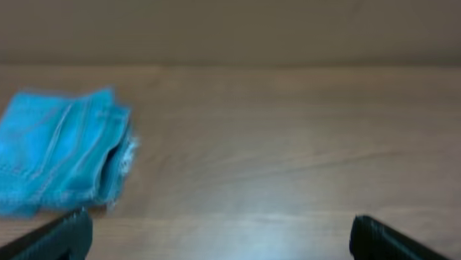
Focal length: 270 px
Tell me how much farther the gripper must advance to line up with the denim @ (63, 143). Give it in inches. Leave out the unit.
12.8

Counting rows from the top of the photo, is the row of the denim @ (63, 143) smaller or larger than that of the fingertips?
smaller

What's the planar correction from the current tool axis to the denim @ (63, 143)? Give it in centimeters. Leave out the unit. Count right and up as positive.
[-26.8, -15.1]

